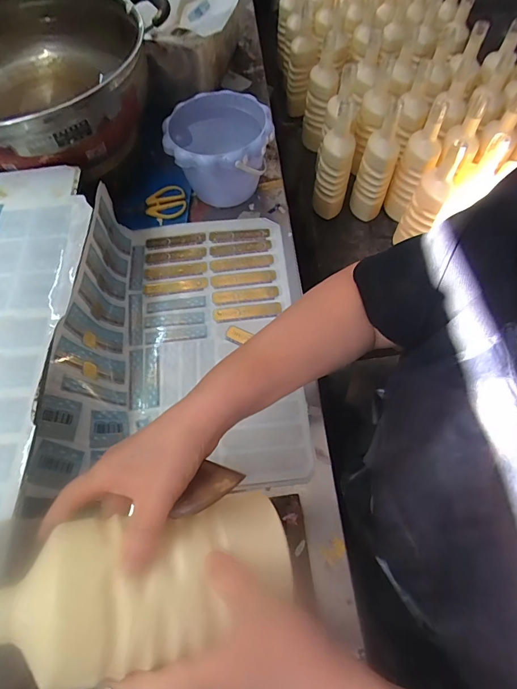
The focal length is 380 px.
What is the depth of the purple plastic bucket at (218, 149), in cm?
59.4
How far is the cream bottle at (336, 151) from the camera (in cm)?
83.8
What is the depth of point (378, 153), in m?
0.805
